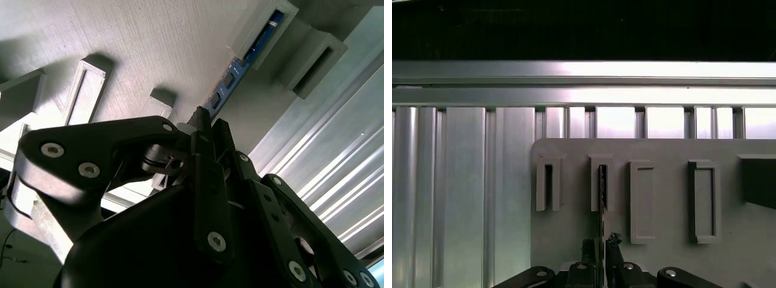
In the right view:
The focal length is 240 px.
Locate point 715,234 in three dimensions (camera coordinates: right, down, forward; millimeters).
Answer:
(94, 62, 167)

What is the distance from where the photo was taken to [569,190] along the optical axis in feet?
0.590

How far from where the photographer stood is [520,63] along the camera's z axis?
18.7 cm

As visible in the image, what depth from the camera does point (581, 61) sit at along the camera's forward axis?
0.617 feet

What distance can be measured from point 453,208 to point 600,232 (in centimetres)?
11.6

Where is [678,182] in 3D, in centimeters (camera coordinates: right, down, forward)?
(7.2, 2.7, 18.0)

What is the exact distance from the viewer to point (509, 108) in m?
0.187

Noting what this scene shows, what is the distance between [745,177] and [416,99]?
0.855ft

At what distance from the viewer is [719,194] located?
17.0cm

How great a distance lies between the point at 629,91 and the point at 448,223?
0.576 ft

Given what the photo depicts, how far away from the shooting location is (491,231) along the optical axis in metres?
0.184

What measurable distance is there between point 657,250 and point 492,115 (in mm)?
165

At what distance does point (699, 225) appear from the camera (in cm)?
17.0

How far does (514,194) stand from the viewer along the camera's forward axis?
7.23 inches

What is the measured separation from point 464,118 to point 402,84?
0.057 metres

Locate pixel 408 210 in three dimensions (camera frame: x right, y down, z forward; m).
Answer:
(-0.137, 0.049, 0.183)

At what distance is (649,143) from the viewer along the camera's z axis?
182mm

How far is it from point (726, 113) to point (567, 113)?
12.9 centimetres
